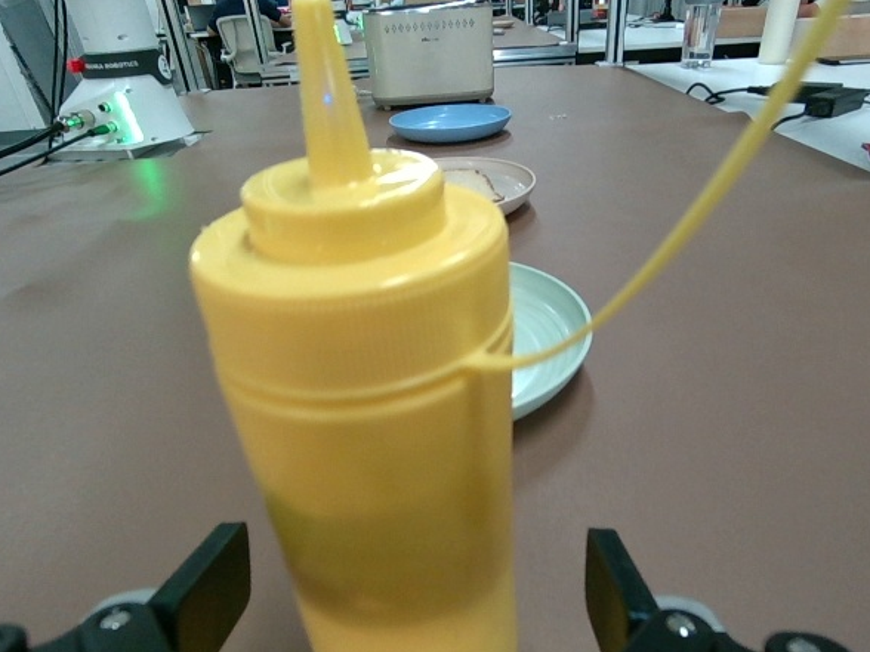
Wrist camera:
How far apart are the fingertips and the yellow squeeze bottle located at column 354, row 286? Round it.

Approximately 10 centimeters

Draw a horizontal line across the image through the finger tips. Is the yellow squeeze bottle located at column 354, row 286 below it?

No

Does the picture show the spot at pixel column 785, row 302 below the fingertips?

No

